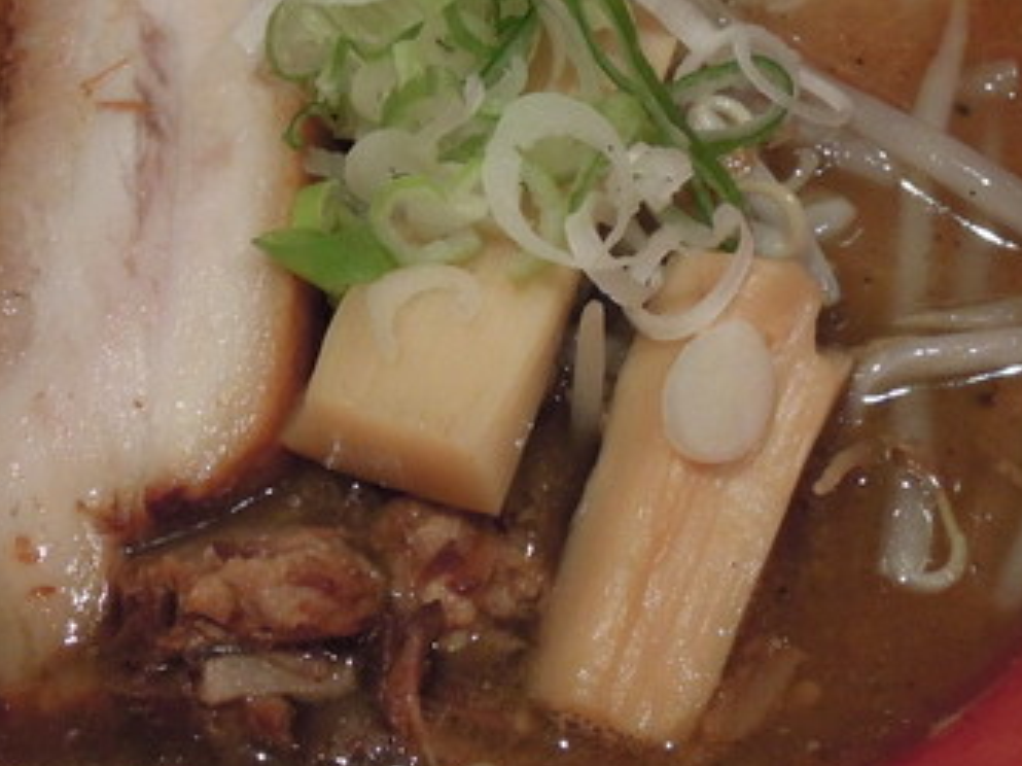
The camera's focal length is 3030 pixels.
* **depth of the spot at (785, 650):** 29 centimetres
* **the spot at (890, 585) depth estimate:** 29 centimetres
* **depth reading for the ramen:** 29 centimetres
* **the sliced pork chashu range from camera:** 30 centimetres
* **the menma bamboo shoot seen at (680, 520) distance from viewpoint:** 28 centimetres
